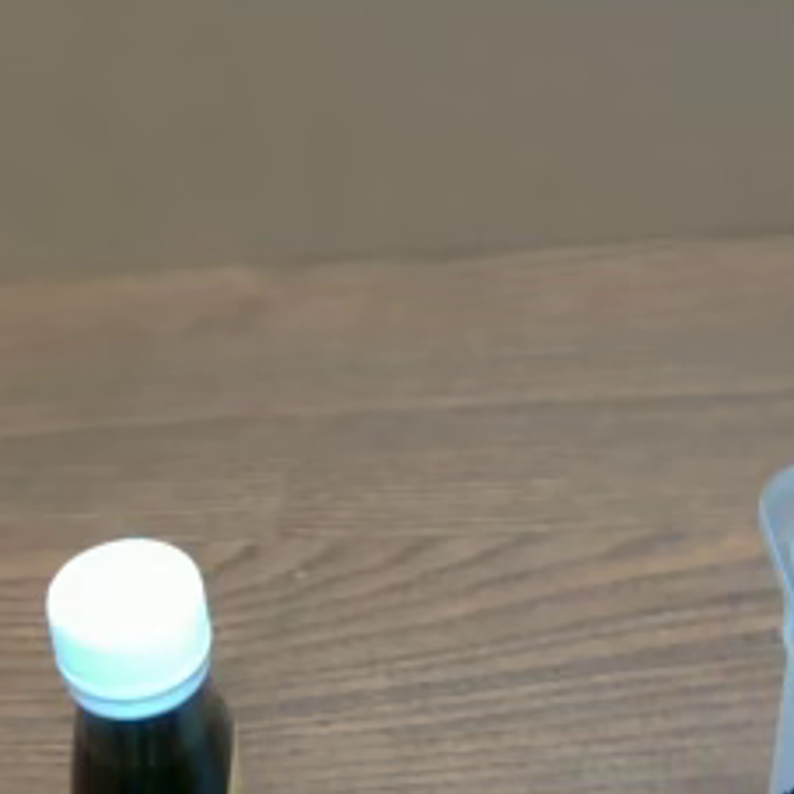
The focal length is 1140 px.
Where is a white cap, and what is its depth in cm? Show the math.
Position in the image: (127, 603)
Edges: (114, 545), (148, 716)
Size in the image = √((148 - 114)² + (716 - 545)²) = 174 px
Physical size ≈ 3.3 cm
Distance from the camera = focal length × physical size / size in the image = 1140 × 3.3 / 174 = 21.6 cm
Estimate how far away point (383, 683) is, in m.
0.337
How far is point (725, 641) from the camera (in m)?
0.338
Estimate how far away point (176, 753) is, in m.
0.212
